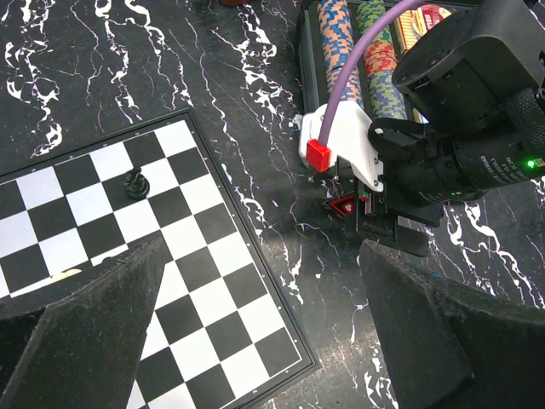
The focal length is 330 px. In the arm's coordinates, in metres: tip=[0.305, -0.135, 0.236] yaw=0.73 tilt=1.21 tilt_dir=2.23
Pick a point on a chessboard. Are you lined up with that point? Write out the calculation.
Chessboard: at (226, 344)
Going straight down, the gripper lands at: (229, 289)
Gap right in the picture ≈ -0.001 m
Gap up in the picture ≈ -0.052 m
Picture right, in the arm's axes = (cos(yaw), sin(yaw)) = (cos(0.73), sin(0.73)) = (0.745, 0.667)
Picture up, in the arm's axes = (-sin(yaw), cos(yaw)) = (-0.667, 0.745)
Move = gap right * picture right + gap up * picture up = -0.001 * (0.745, 0.667) + (-0.052) * (-0.667, 0.745) = (0.034, -0.039) m
Target = tip + move = (0.305, -0.135) + (0.034, -0.039) = (0.339, -0.174) m
Length of the move = sqrt(0.034^2 + (-0.039)^2) = 0.052 m
Lined up (within 0.02 m)? 0.052 >= 0.02, so no
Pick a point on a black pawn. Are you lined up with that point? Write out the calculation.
Black pawn: at (137, 185)
Going straight down, the gripper lands at: (229, 289)
Gap right in the picture ≈ -0.095 m
Gap up in the picture ≈ 0.095 m
Picture right, in the arm's axes = (cos(yaw), sin(yaw)) = (cos(0.73), sin(0.73)) = (0.745, 0.667)
Picture up, in the arm's axes = (-sin(yaw), cos(yaw)) = (-0.667, 0.745)
Move = gap right * picture right + gap up * picture up = -0.095 * (0.745, 0.667) + 0.095 * (-0.667, 0.745) = (-0.134, 0.007) m
Target = tip + move = (0.305, -0.135) + (-0.134, 0.007) = (0.171, -0.128) m
Length of the move = sqrt((-0.134)^2 + 0.007^2) = 0.134 m
Lined up (within 0.02 m)? 0.134 >= 0.02, so no
